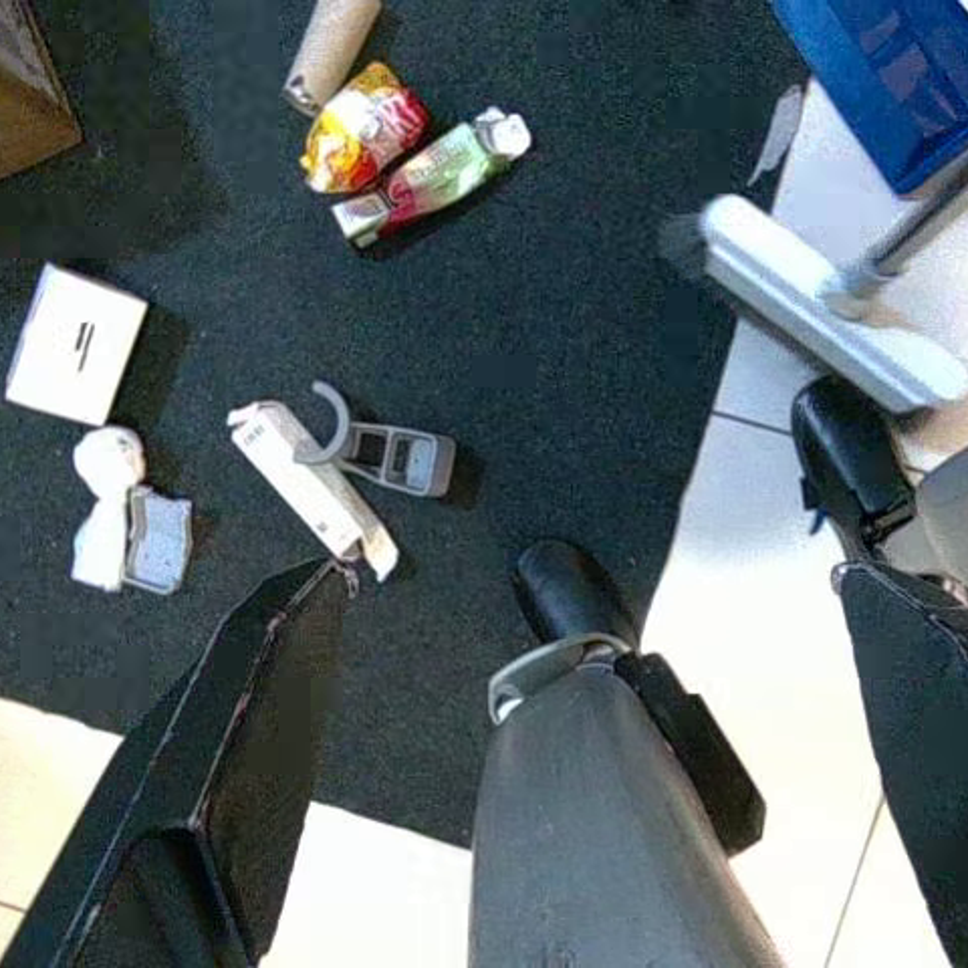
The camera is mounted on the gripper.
<question>How long is the small white box, measured along its longest visible side? Round it. Tell me briefly.</question>
<answer>Estimated 10 cm.</answer>
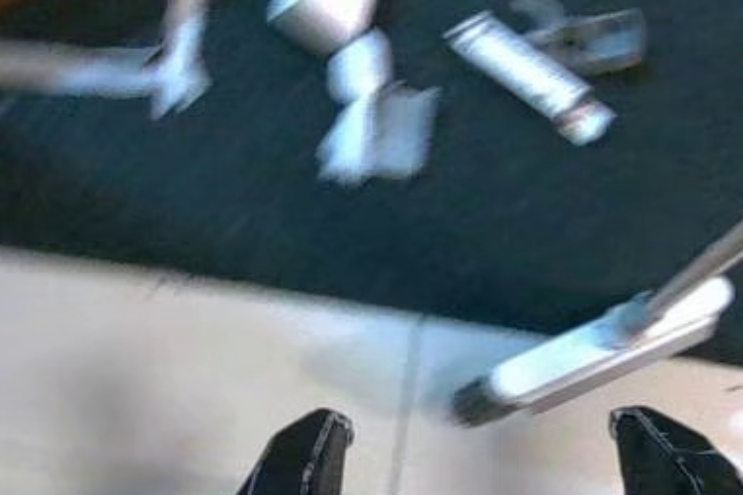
<question>How long is the tube, measured along its longest visible side? Round it. Tell me briefly.</question>
<answer>Estimated 18 cm.</answer>
